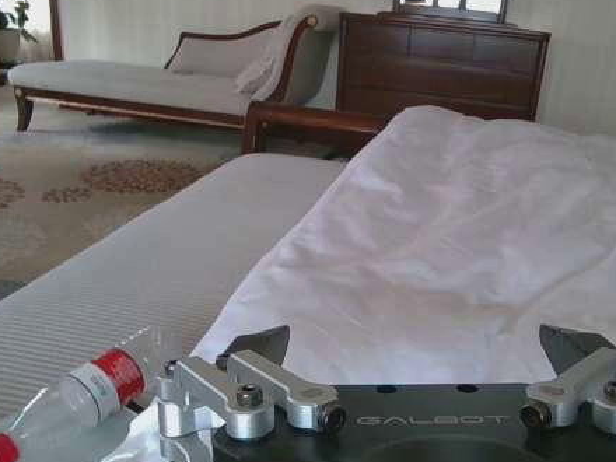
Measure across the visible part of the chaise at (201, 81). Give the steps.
Real span ≈ 192.1 cm
Edges: (18, 119), (326, 56)
Span in pixels = √((326 - 18)² + (119 - 56)²) = 314 px
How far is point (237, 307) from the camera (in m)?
0.483
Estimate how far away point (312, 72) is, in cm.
325.6
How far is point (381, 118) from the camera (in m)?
1.772
